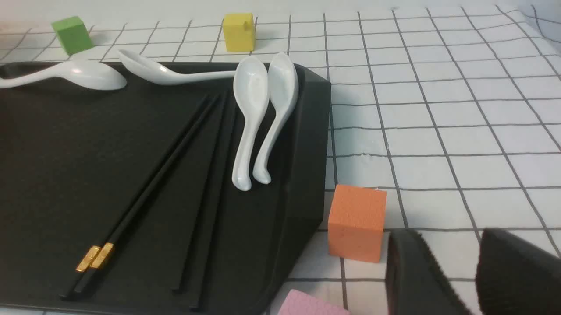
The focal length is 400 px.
Estimate the camera's range to the tray. 36.1 centimeters
Estimate the camera's range to the orange cube. 24.2 centimeters
What's the span of the orange cube along its longest direction? 4.8 centimeters
In the real world, how wide is the orange cube? 3.3 centimeters
